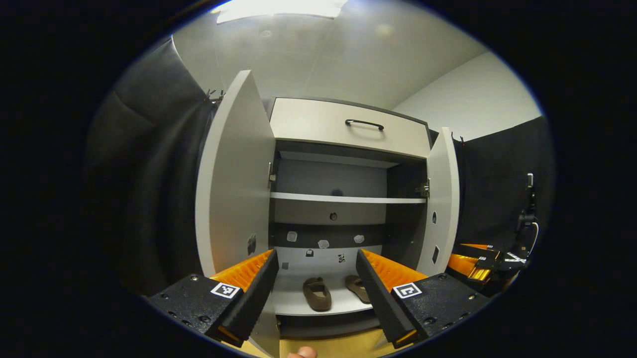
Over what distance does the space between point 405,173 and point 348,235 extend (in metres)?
0.371

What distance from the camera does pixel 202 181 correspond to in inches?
4.18

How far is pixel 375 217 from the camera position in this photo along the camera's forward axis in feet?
2.144

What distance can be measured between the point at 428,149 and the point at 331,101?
1.186 feet

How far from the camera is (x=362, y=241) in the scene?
0.638 meters

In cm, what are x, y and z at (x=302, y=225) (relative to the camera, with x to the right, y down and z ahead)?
(-6.6, 20.4, 61.0)

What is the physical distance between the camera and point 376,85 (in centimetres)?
188.9

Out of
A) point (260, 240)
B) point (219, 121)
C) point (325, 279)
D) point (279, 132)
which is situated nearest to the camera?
point (219, 121)

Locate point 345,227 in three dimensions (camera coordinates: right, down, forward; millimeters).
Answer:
(110, 221, 632)

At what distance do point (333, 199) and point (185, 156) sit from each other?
0.640 m

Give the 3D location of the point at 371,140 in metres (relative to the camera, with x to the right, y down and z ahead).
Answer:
(0.141, -0.124, 0.401)

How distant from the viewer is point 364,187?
669 mm

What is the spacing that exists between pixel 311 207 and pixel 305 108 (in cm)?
41.4

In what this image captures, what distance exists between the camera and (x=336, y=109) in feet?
1.338

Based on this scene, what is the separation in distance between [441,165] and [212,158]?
45.5 cm

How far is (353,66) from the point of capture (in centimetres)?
155.8

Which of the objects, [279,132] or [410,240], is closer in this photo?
[279,132]

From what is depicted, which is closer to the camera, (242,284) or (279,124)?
(242,284)

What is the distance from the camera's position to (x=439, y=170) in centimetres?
33.5

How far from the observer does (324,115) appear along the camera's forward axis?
39.8 centimetres

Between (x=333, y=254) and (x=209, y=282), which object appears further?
(x=333, y=254)

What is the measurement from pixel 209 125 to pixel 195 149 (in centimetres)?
17.6

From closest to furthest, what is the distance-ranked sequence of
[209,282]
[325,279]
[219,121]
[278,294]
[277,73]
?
[209,282] → [219,121] → [278,294] → [325,279] → [277,73]
